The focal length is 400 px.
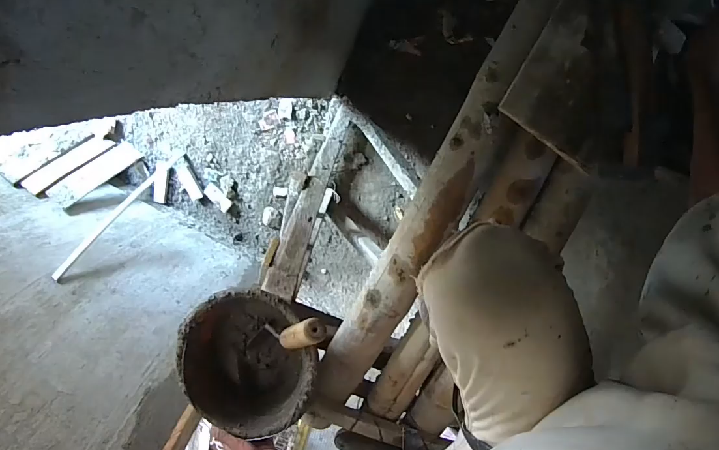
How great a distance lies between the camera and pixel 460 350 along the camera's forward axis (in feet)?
0.910

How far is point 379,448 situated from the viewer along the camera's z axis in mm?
721

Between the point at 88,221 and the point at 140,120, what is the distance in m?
0.801

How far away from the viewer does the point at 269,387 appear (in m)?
0.688

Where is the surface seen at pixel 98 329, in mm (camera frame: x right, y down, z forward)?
(-959, 401, 1198)

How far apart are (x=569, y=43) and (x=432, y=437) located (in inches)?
29.69

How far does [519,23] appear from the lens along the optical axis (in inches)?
20.41

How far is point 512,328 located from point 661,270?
166 mm

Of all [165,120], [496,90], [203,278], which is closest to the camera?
[496,90]

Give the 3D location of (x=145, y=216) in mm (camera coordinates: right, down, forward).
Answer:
(-1215, -18, 2032)

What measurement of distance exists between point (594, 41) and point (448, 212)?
1.116 ft

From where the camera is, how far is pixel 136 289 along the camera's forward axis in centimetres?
149.4

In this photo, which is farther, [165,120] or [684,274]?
[165,120]

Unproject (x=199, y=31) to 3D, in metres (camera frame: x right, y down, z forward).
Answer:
(-0.213, -0.235, 0.439)

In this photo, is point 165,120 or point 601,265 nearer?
point 601,265

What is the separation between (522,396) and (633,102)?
0.399 m

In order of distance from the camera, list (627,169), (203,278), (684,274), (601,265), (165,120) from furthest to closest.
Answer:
(165,120) > (203,278) > (601,265) > (627,169) > (684,274)

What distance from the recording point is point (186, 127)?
218.9cm

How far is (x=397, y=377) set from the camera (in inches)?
28.21

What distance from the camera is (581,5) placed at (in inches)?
17.49

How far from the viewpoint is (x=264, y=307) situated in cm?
63.9

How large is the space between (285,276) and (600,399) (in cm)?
65.8

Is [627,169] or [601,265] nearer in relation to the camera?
[627,169]
